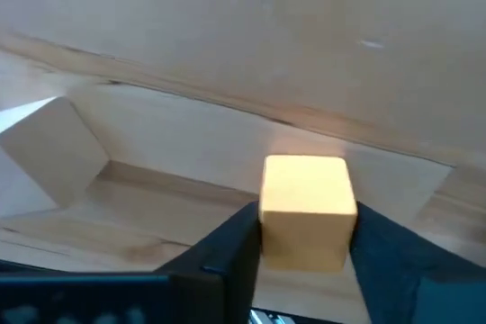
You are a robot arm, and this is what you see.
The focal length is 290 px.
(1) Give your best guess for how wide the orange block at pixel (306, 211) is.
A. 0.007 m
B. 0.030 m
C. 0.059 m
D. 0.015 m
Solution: B
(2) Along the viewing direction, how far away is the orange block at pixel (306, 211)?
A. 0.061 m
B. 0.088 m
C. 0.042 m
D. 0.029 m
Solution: B
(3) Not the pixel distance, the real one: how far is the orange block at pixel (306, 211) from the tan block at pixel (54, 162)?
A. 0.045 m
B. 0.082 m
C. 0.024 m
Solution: B
